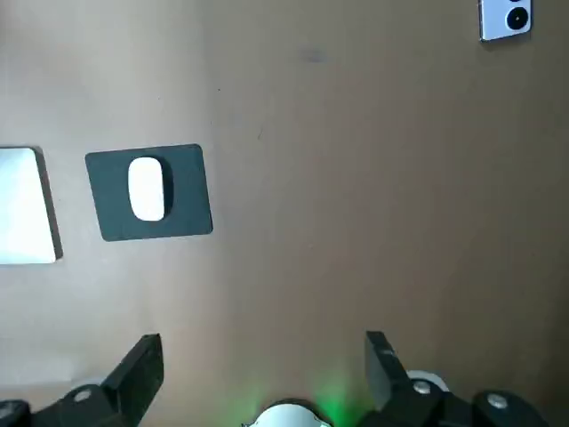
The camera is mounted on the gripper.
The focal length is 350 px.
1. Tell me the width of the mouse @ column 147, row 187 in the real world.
6.2 cm
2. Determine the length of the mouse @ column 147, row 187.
11.0 cm
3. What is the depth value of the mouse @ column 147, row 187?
59.8 cm
